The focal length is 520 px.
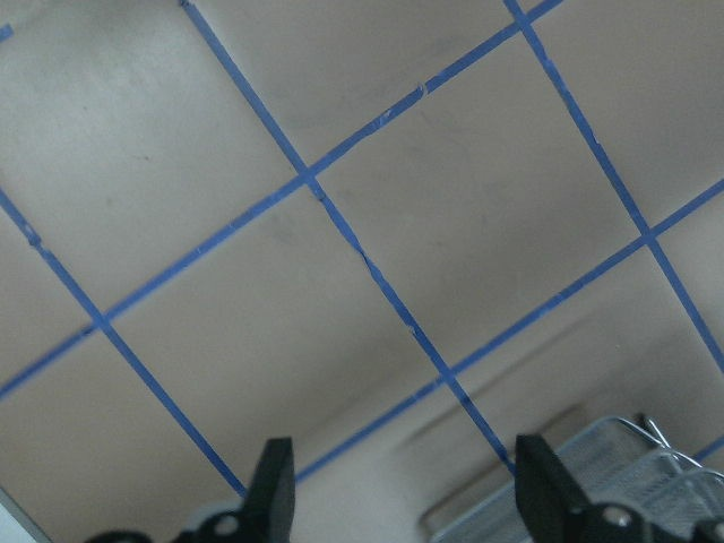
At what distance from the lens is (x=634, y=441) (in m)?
0.530

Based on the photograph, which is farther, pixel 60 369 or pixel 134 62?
pixel 60 369

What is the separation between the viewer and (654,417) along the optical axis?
53.8 cm

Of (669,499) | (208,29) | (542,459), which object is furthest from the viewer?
(669,499)

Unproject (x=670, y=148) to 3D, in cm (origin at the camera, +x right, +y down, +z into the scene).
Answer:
(28.6, -11.3, 49.4)

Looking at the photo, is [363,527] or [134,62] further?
[363,527]

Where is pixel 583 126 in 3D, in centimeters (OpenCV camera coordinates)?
(20.0, -13.2, 48.7)

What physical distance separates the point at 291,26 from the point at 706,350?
512 millimetres

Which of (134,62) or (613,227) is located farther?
(613,227)

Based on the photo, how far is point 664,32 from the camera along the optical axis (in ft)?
1.563

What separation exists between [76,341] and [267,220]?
217mm

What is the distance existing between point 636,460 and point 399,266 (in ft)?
1.020

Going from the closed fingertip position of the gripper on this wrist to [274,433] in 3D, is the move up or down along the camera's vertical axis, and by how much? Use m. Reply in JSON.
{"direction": "down", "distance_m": 0.106}

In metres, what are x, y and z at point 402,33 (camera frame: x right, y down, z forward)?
(0.030, -0.209, 0.465)

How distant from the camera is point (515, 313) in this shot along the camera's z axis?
51.3 centimetres

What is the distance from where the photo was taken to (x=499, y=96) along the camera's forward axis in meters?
0.479

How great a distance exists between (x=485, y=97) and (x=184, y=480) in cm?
47.3

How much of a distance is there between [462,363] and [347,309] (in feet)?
0.415

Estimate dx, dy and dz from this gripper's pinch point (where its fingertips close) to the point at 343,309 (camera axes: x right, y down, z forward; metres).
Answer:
(-0.035, -0.020, 0.345)

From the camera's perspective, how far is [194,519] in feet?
1.743

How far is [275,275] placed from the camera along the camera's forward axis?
496 millimetres

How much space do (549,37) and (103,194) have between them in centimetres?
42.9

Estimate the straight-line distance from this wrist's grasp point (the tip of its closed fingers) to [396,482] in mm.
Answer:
411

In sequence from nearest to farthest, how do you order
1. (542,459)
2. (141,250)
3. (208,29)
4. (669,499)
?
(542,459) → (208,29) → (141,250) → (669,499)

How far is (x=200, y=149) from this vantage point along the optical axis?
0.474 meters

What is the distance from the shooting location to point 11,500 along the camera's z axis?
0.517m

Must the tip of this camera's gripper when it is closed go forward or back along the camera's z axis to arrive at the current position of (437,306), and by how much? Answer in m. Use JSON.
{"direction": "forward", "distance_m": 0.349}
